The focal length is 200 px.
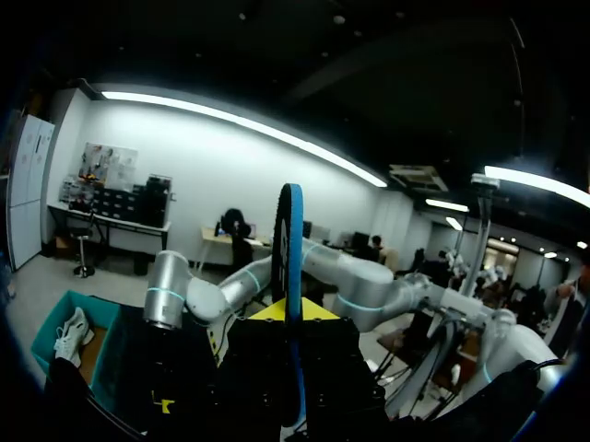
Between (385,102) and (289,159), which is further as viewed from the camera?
(289,159)

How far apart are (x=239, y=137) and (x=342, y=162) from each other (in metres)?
1.954

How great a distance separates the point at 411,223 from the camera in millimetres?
5826

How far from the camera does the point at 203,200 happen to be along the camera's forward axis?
9.181 feet

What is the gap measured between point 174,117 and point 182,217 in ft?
5.360

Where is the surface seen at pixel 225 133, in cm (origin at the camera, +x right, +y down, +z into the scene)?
(-114.1, -150.8, 275.5)

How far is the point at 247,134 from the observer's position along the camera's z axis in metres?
2.950

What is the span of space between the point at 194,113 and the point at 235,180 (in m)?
1.357

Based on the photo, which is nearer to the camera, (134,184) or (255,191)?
(134,184)

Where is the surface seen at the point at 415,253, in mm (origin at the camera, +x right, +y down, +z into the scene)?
(4496, 1043, 6303)

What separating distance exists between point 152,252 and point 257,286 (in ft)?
9.452

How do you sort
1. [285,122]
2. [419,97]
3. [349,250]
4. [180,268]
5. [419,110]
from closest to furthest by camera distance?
[180,268] → [419,97] → [419,110] → [285,122] → [349,250]

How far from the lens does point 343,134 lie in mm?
3501

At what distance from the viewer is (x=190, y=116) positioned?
2.392 metres

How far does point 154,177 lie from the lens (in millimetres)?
2089

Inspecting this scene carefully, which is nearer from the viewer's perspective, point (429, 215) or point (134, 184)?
point (134, 184)

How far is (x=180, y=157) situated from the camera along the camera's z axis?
2456 mm

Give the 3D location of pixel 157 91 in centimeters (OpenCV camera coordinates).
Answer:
(-196.1, -190.4, 171.5)

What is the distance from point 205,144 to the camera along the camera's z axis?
262.5 cm

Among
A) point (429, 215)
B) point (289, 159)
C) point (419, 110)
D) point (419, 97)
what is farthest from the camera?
point (429, 215)

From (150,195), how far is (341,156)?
3.284 meters

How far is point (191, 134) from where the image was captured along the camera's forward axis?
97.39 inches

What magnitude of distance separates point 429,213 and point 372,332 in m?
5.325
